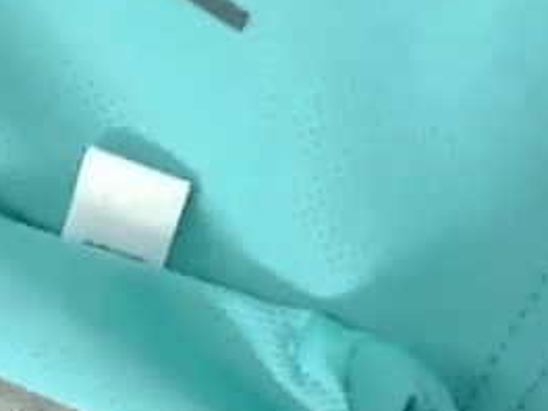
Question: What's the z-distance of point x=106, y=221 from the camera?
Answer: 0.151 meters

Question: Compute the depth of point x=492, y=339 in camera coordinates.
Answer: 0.146 meters

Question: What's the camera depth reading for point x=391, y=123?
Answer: 0.133 meters

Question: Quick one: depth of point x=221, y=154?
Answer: 0.142 meters

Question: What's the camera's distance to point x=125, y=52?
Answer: 0.139 meters

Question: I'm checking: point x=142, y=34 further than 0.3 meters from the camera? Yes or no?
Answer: No

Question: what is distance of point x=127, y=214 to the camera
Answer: 0.150 meters

